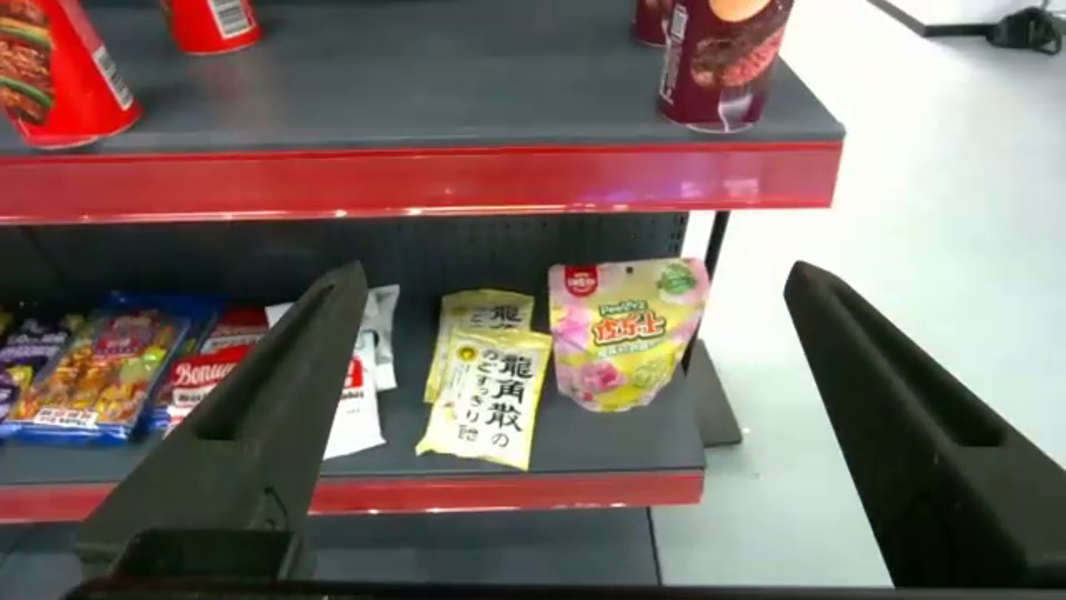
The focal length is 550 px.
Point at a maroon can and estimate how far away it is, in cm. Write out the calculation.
Position in the image: (718, 60)
Endpoints: (666, 54), (770, 69)
Span in the image = sqrt((770 - 666)**2 + (69 - 54)**2) = 105 px
Real span ~ 5.7 cm
Distance from the camera = focal length * real span / span in the image = 550 * 5.7 / 105 = 29.9 cm
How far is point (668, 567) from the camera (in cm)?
102.6
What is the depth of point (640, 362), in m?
0.637
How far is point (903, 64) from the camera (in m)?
2.418
